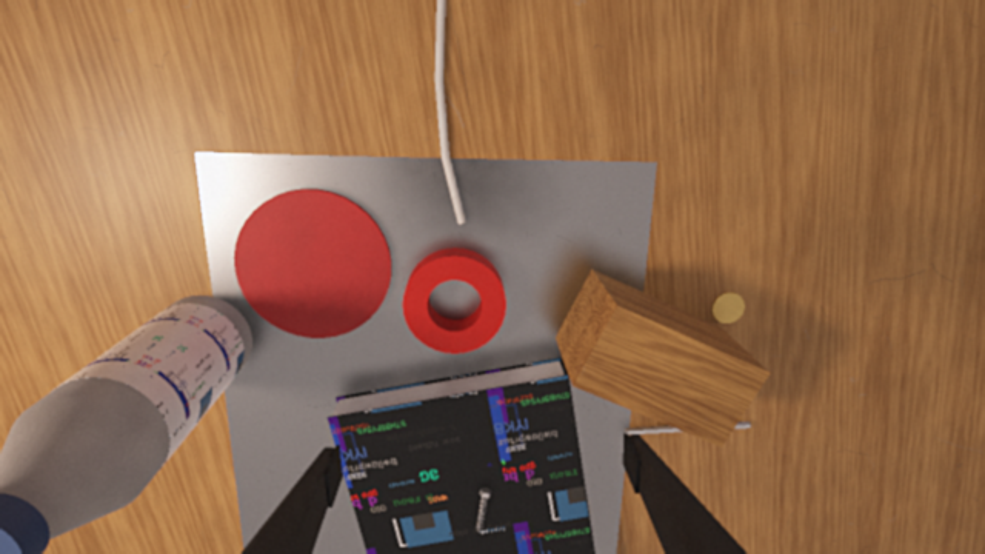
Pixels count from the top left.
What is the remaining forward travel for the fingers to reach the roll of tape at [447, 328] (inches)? 7.0
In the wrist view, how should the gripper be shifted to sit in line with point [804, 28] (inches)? 7.1 right, 5.5 up
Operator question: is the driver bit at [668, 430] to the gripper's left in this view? no
